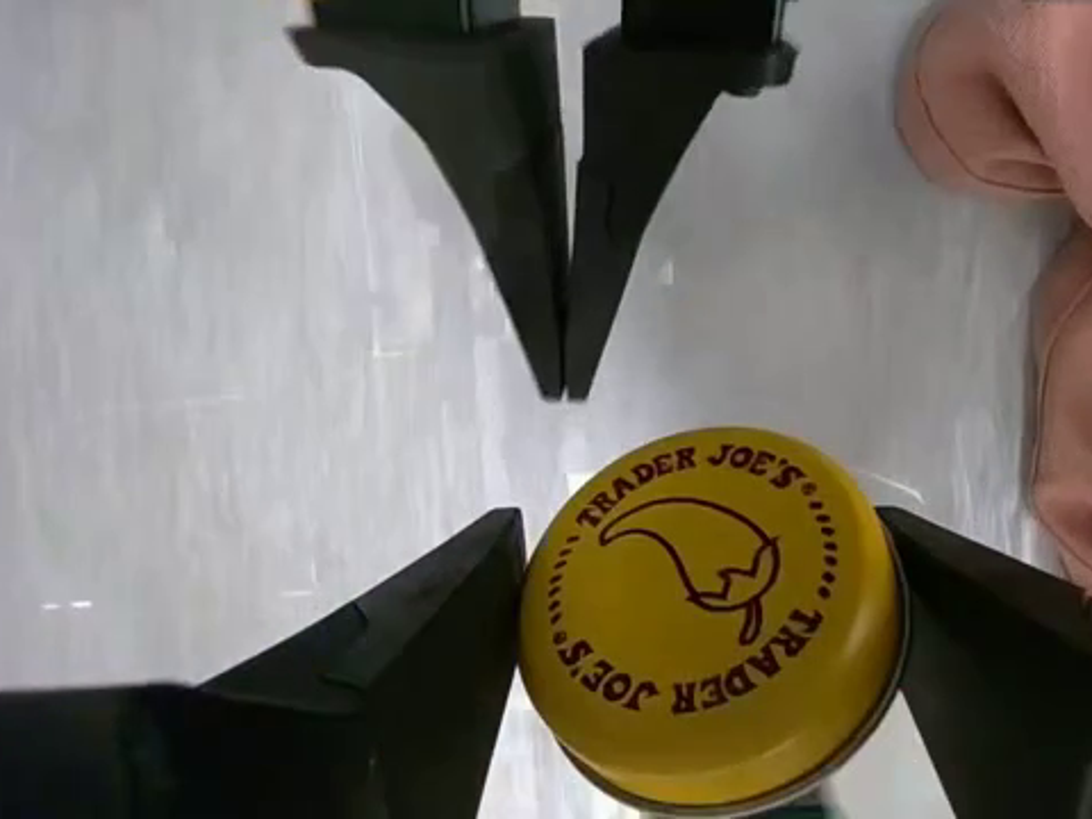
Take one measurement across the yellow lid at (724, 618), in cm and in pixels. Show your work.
True span ≈ 4.5 cm
Opposite edges: (551, 734), (878, 516)
Span in the image = √((878 - 551)² + (734 - 516)²) = 393 px
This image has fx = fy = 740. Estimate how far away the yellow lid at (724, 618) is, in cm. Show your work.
Depth = focal length · true span / span in the image = 740 · 4.5 / 393 = 8.5 cm
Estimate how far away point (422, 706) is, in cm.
6.7
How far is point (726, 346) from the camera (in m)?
0.227
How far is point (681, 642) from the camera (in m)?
0.082
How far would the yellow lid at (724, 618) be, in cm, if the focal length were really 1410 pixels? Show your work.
Depth = focal length · true span / span in the image = 1410 · 4.5 / 393 = 16.1 cm
